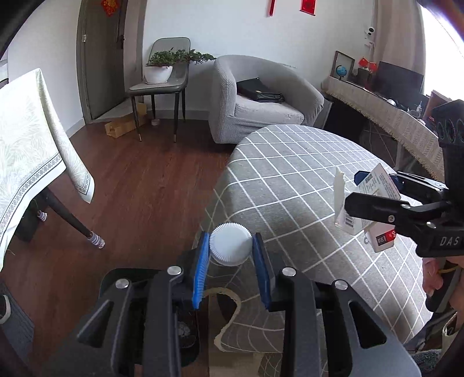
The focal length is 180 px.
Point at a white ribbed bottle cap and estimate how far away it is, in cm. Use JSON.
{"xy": [230, 248], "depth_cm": 11.6}
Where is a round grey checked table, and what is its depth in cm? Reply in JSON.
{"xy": [290, 180], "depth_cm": 22.9}
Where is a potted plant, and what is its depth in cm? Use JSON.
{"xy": [162, 70], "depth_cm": 98.5}
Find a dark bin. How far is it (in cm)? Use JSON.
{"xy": [186, 328], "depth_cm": 43.5}
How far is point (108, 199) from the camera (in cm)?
80.4
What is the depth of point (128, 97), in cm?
218.2
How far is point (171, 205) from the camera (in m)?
0.835
